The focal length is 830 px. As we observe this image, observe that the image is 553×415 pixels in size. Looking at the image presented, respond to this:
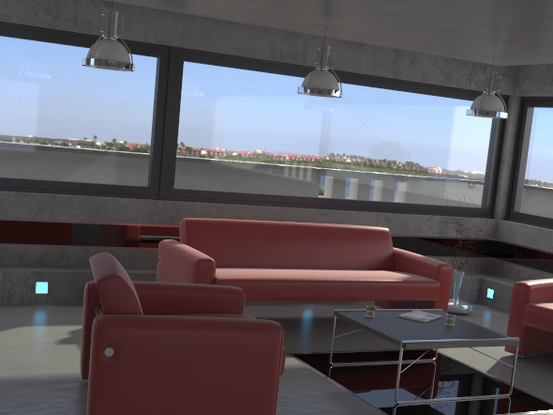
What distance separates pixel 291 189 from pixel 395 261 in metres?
1.41

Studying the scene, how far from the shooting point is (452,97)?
9681 mm

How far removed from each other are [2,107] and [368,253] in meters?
3.73

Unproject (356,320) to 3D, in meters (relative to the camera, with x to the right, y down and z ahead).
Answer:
(0.59, 0.83, 6.07)

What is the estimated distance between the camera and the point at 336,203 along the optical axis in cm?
920

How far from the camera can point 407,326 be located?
19.8 ft

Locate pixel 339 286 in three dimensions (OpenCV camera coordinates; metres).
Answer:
(0.55, 0.69, 7.24)

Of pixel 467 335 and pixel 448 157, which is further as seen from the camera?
pixel 448 157

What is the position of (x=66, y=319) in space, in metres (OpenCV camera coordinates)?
(-1.78, 0.95, 7.05)

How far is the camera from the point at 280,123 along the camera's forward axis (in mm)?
8854

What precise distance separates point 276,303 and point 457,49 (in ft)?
10.1

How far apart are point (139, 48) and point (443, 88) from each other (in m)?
3.58

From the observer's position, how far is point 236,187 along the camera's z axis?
8730 mm

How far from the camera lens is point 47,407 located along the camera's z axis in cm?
487

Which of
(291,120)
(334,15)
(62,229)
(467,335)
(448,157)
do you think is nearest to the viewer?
(467,335)

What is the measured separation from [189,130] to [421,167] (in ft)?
9.39

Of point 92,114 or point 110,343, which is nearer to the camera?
point 110,343

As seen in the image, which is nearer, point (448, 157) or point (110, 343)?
point (110, 343)

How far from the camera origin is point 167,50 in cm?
819

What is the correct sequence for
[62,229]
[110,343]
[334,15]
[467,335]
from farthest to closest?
[62,229] > [334,15] > [467,335] > [110,343]

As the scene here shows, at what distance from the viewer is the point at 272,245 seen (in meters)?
7.85

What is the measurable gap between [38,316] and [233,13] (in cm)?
300

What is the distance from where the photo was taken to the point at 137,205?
8.15m
